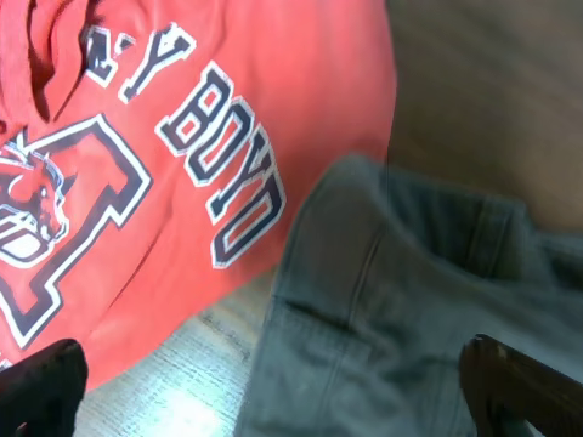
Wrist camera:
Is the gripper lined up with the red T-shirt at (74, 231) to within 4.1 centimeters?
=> no
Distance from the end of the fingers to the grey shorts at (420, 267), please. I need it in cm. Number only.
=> 13
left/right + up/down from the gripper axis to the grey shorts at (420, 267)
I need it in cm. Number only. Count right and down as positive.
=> (7, 4)
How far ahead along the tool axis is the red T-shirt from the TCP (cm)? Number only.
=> 10
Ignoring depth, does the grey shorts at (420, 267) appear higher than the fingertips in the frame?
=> yes
